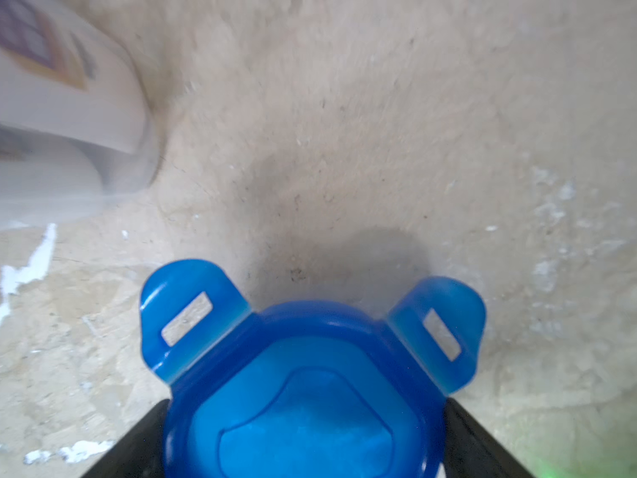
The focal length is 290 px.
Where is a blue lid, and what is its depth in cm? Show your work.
Position in the image: (304, 420)
Edge pixels: (167, 383), (465, 383)
Apparent span = 465 - 167 = 298 px
Real span ~ 8.8 cm
Depth = focal length * real span / apparent span = 290 * 8.8 / 298 = 8.6 cm
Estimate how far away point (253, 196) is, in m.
0.120
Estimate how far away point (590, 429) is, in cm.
11.5
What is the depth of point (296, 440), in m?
0.080
